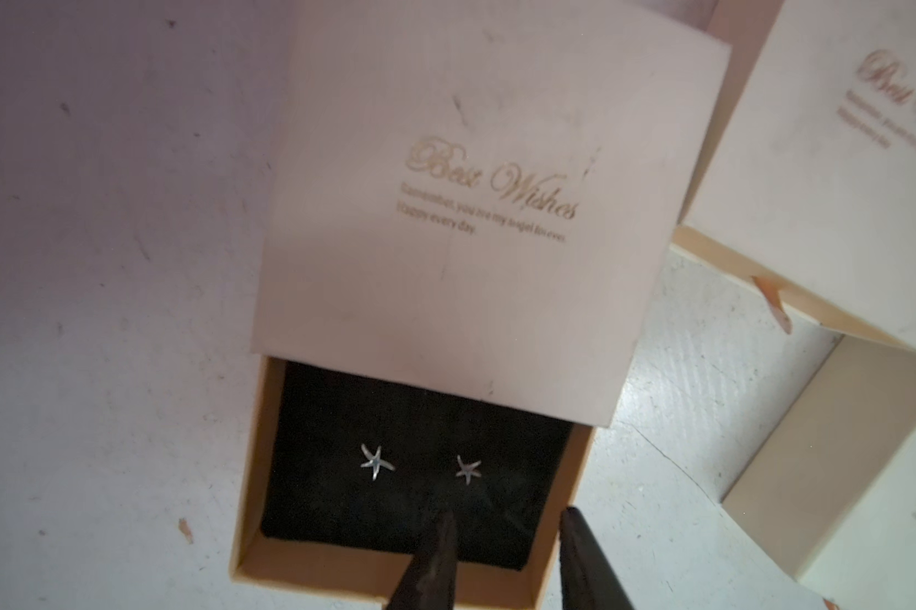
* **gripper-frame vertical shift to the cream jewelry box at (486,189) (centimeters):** 8 up
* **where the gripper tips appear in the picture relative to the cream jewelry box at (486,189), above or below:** below
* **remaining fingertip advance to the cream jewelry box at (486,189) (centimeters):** 3
